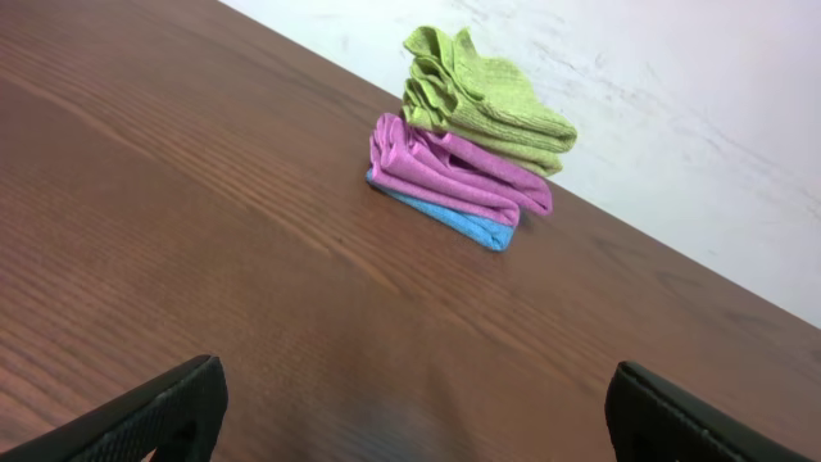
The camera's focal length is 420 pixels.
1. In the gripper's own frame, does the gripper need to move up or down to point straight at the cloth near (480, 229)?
Move down.
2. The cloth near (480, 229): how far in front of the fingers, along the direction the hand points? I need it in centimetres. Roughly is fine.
About 30 centimetres, forward only.
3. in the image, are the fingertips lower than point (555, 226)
Yes.
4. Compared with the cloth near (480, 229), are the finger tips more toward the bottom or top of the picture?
The finger tips are closer to the bottom edge than the cloth near (480, 229).
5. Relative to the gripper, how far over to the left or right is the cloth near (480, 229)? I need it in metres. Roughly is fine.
Best guess: 0.07 metres to the right.
